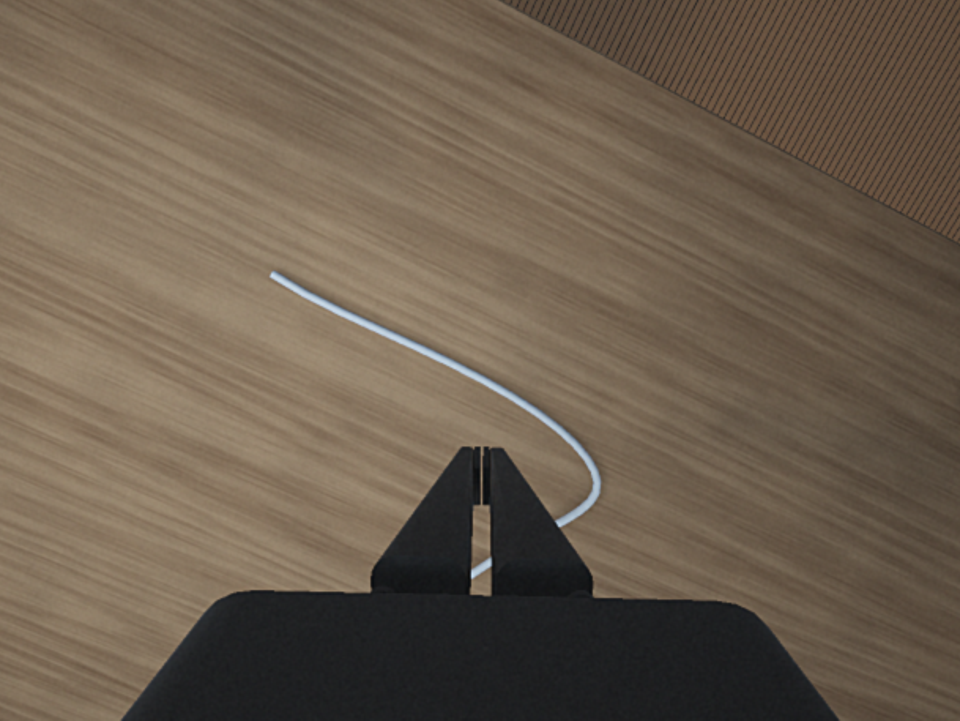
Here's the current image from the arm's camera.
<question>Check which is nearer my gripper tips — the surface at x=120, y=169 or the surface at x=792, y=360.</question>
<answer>the surface at x=792, y=360</answer>
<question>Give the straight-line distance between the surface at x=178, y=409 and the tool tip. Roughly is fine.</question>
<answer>approximately 20 centimetres</answer>
